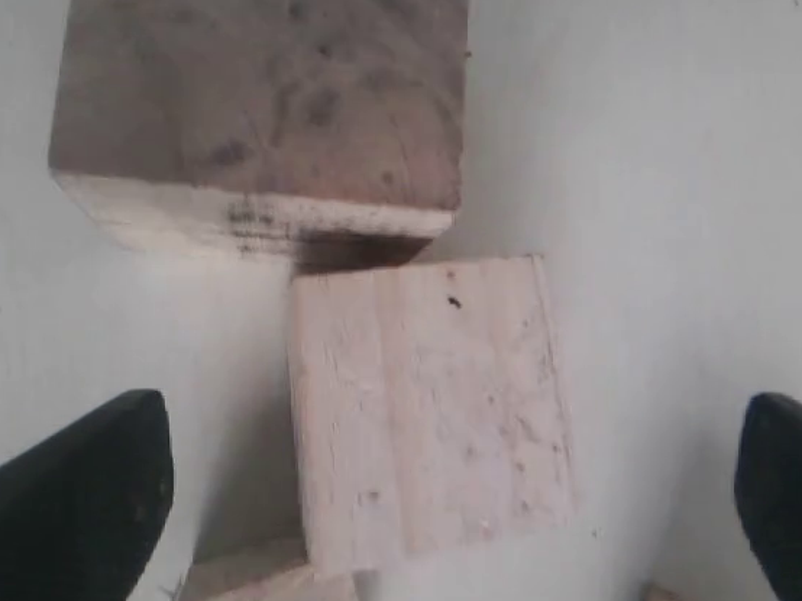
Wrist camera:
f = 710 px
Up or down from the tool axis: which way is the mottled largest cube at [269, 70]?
up

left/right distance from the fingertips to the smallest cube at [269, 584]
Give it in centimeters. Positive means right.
-4.4

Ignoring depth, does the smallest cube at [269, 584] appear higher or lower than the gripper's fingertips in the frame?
lower

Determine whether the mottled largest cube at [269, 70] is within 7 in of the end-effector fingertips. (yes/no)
yes

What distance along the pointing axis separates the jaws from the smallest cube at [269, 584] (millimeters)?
28

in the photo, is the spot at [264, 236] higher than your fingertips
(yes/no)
yes

